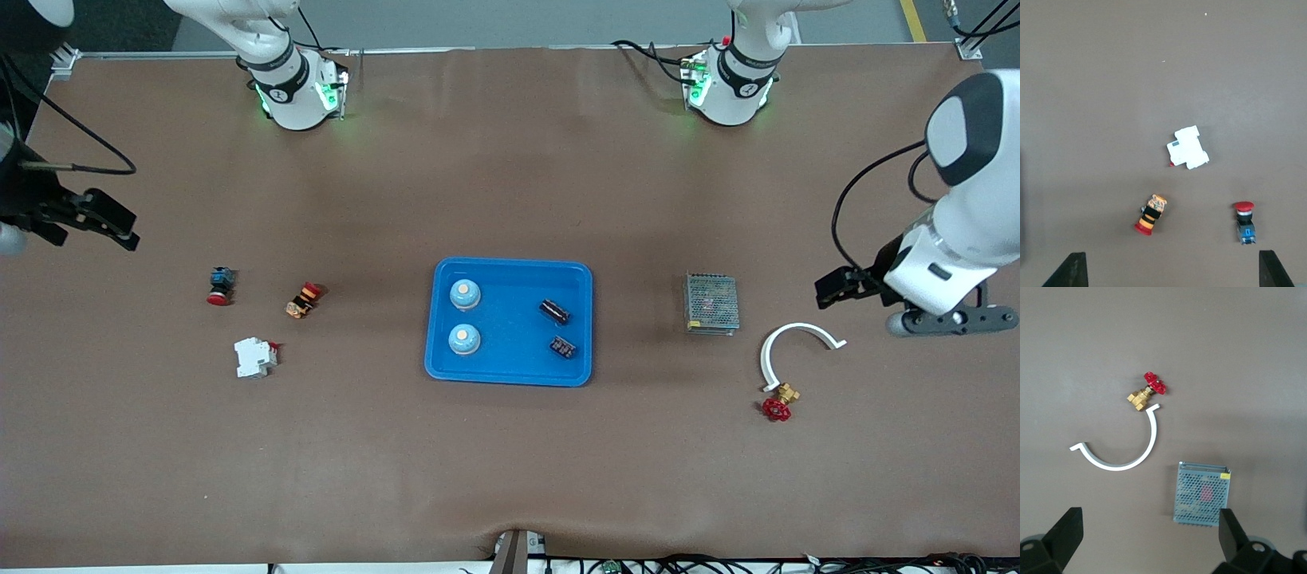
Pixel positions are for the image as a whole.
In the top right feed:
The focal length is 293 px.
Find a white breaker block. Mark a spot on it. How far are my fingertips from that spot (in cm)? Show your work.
Where the fingertips would meet: pixel (1173, 256), depth ≈ 16.4 cm
White breaker block: pixel (1189, 147), depth ≈ 56.1 cm
Ahead = object depth − fingertip depth = 56.1 − 16.4 = 39.7 cm
Right of the fingertips ≈ 0.5 cm
Down from the fingertips ≈ -6.4 cm
Straight-line distance = √(ahead² + right² + down²) = √(39.7² + 0.5² + (-6.4)²) = 40.2 cm
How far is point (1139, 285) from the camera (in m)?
0.602
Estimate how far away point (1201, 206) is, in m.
0.600
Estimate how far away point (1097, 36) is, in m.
0.584
